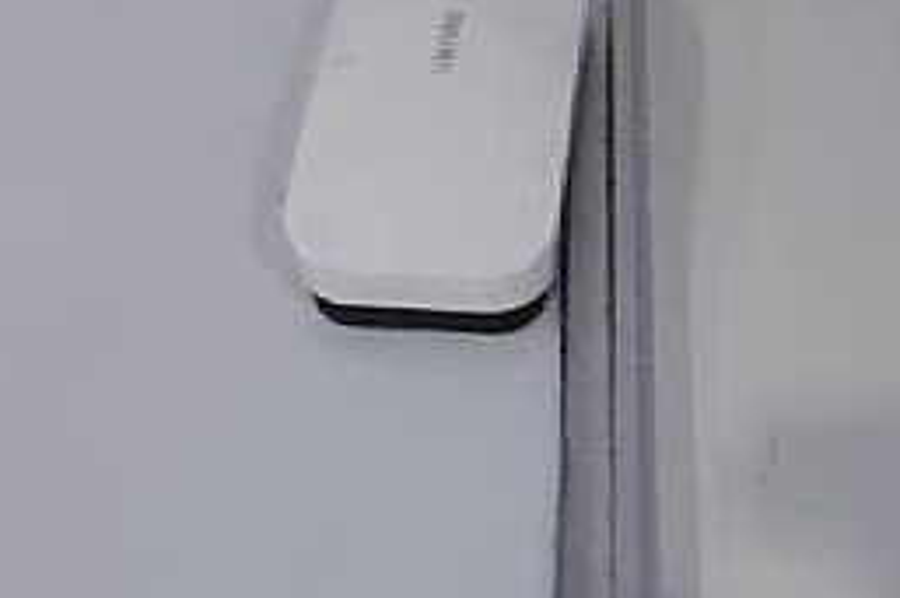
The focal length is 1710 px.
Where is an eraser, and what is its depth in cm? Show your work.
Location: (453, 96)
Edge pixels: (305, 99), (572, 136)
Size in pixels = √((572 - 305)² + (136 - 99)²) = 270 px
Physical size ≈ 6.3 cm
Distance from the camera = focal length · physical size / size in pixels = 1710 · 6.3 / 270 = 39.9 cm
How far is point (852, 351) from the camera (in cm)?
38.3
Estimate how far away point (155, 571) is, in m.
0.350
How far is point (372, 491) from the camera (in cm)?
36.0
